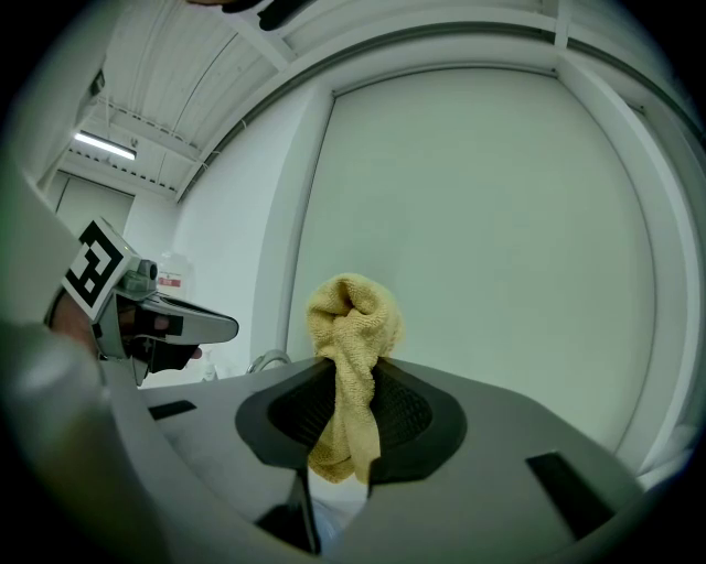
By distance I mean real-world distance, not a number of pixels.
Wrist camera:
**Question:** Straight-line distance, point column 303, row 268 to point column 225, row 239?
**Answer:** 19.3 inches

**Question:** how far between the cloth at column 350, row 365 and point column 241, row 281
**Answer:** 26.5 inches

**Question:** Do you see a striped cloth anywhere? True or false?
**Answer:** false

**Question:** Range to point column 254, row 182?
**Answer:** 27.3 inches

